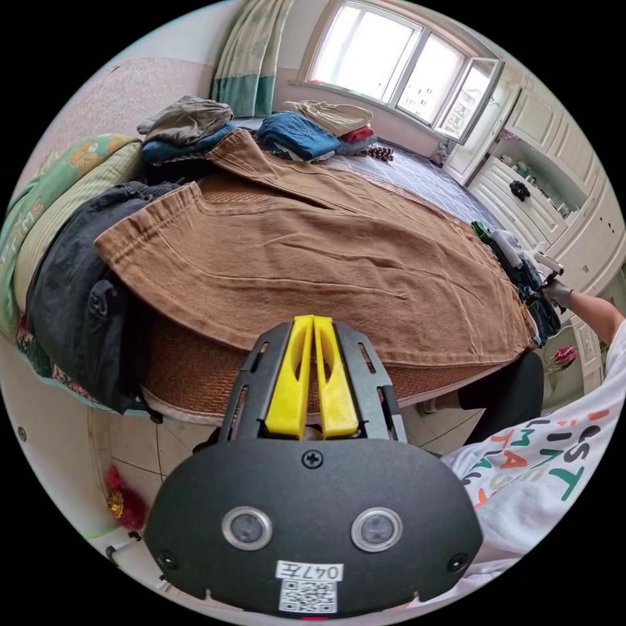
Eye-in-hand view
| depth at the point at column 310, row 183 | 54.3 centimeters. |
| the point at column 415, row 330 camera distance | 32.2 centimeters. |
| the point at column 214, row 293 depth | 25.2 centimeters. |
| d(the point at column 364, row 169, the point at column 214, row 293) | 105.6 centimeters. |
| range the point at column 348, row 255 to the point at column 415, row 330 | 19.9 centimeters. |
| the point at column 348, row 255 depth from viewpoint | 36.1 centimeters. |
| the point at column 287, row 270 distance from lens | 30.8 centimeters. |
